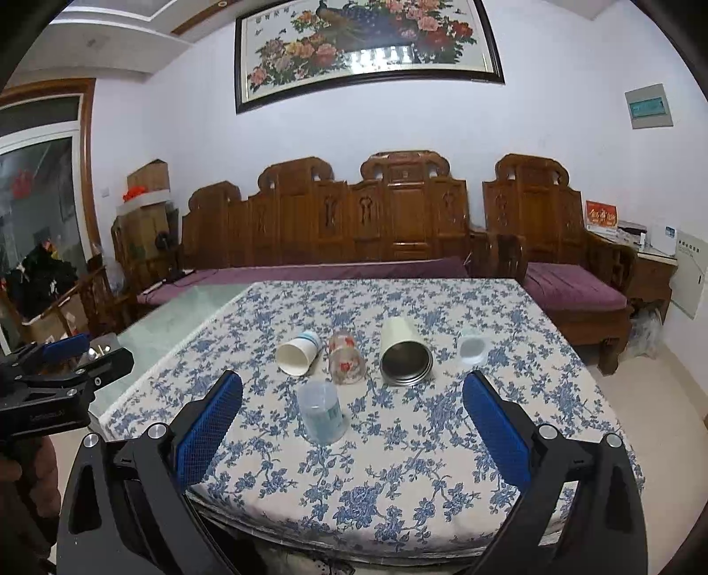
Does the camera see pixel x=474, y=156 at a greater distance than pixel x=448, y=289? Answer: Yes.
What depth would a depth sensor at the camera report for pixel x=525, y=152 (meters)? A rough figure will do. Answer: 1.2 metres.
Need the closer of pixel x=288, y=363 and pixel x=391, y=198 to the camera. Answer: Pixel x=288, y=363.
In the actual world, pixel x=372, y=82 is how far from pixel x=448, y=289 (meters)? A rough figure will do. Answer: 1.4 metres.
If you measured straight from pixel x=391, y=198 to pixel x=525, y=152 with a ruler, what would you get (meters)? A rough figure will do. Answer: 0.9 metres.
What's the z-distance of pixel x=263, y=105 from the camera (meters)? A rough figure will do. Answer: 1.5 metres.
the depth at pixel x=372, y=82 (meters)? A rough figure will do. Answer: 1.3 metres.
